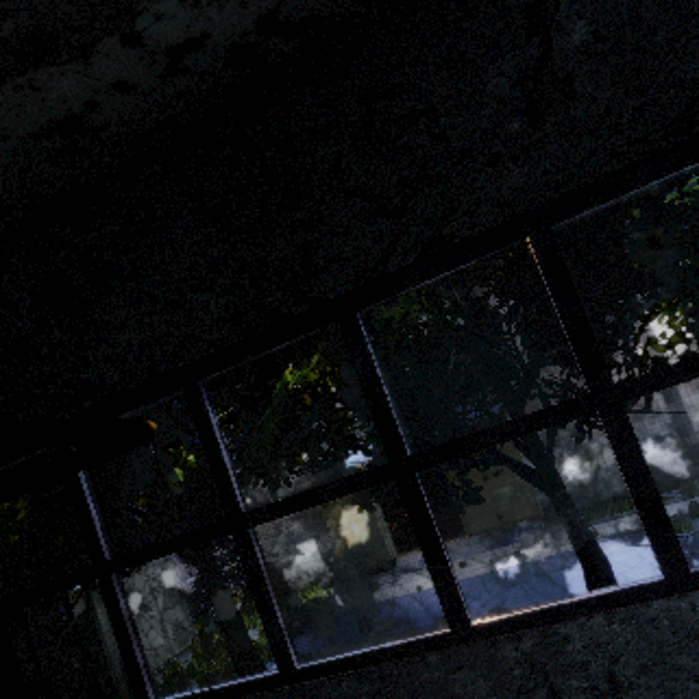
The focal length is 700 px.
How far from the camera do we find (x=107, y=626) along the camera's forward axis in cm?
1996

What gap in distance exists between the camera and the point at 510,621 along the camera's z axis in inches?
178

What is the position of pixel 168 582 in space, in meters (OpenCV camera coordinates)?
(-6.72, 8.64, 24.09)

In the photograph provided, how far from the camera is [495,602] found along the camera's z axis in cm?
1694

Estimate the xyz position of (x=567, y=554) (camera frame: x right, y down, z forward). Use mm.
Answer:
(5919, 5867, 19992)

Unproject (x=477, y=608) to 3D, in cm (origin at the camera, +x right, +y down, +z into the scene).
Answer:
(300, 636, 1681)

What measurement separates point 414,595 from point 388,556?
616 centimetres

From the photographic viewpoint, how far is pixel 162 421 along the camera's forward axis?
991cm

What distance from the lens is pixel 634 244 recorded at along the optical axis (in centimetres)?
1015

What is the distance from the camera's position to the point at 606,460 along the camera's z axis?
84.7 feet

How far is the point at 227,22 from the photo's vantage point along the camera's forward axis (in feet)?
15.5

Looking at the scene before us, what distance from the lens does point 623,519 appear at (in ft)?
74.2

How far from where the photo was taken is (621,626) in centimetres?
433
